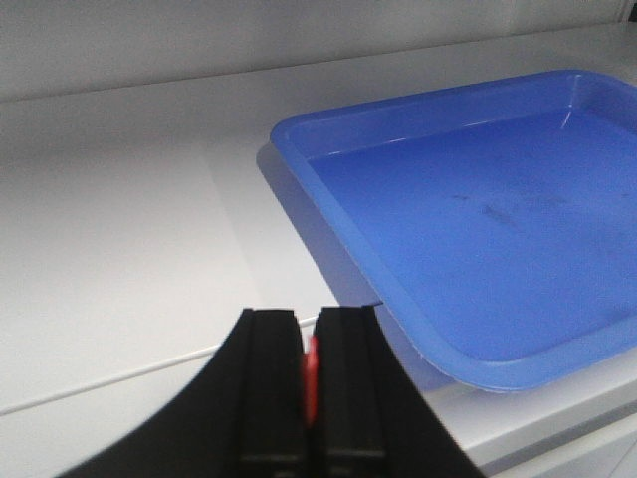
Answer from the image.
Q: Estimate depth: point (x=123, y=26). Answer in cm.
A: 48.5 centimeters
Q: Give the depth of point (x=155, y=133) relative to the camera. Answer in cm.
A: 43.1 centimeters
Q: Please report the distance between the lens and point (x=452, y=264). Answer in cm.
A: 29.2 centimeters
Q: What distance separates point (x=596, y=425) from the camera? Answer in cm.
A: 24.4 centimeters
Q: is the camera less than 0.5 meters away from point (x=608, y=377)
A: Yes
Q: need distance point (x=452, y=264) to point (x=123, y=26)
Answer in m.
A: 0.391 meters
